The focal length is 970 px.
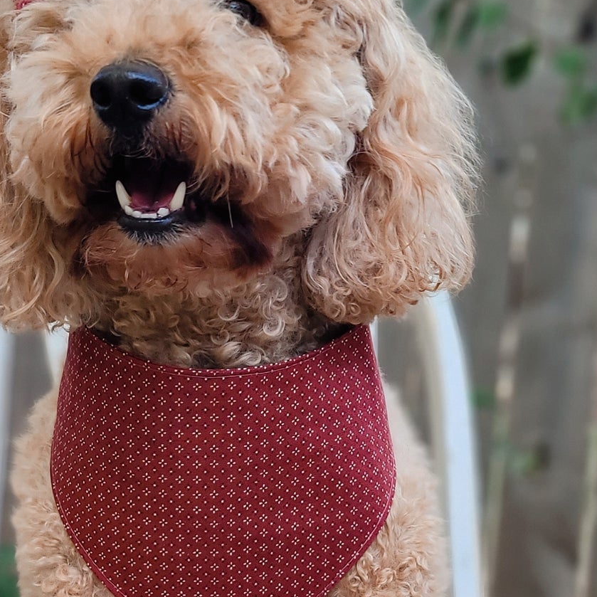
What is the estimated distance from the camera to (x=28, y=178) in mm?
454

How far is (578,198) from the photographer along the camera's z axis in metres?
1.15

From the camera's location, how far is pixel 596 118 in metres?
1.16

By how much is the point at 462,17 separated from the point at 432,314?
1.34 ft

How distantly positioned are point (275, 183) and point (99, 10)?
12cm

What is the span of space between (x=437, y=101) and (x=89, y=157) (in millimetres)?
204

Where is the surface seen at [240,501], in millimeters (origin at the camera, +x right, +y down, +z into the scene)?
(-29, 101, 483)

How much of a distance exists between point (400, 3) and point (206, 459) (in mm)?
262

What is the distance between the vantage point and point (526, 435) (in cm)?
120

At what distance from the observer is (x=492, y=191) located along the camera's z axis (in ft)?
3.31

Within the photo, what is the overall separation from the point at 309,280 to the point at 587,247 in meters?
0.74

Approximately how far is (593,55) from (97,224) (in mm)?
851

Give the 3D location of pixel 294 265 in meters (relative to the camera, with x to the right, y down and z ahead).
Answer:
(0.00, -0.02, 0.50)

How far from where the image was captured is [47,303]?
495 mm

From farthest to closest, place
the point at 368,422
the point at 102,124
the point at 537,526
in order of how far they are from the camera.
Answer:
1. the point at 537,526
2. the point at 368,422
3. the point at 102,124

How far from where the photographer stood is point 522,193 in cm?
110

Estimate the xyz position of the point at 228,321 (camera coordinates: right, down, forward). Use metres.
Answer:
(-0.04, 0.01, 0.52)

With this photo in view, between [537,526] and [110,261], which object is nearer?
[110,261]

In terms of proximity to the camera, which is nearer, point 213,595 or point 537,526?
point 213,595

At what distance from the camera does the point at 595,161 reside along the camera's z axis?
1.16 metres

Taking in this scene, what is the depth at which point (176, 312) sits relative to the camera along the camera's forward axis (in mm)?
519

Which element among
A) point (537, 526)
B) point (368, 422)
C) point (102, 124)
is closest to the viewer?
point (102, 124)
